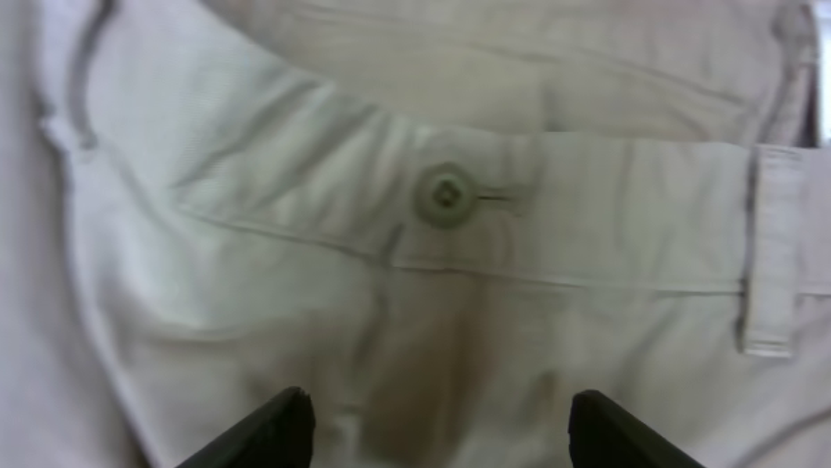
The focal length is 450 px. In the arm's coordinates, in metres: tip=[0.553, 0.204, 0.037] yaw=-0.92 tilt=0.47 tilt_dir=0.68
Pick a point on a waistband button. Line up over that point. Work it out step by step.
Waistband button: pixel (444, 196)
Going straight down, the gripper lands at: (440, 382)
Gap right in the image ≈ 0.000 m
Gap up in the image ≈ 0.050 m
Image right, in the arm's axes = (cos(yaw), sin(yaw)) = (cos(-0.92), sin(-0.92)) = (0.606, -0.796)
Image up, in the arm's axes = (-sin(yaw), cos(yaw)) = (0.796, 0.606)
Move = gap right * image right + gap up * image up = 0.000 * (0.606, -0.796) + 0.050 * (0.796, 0.606) = (0.040, 0.030) m
Goal = tip + move = (0.553, 0.204) + (0.040, 0.030) = (0.593, 0.234) m
Distance to move = sqrt(0.040^2 + 0.030^2) = 0.050 m
Already lined up (within 0.02 m)? 0.050 >= 0.02, so no
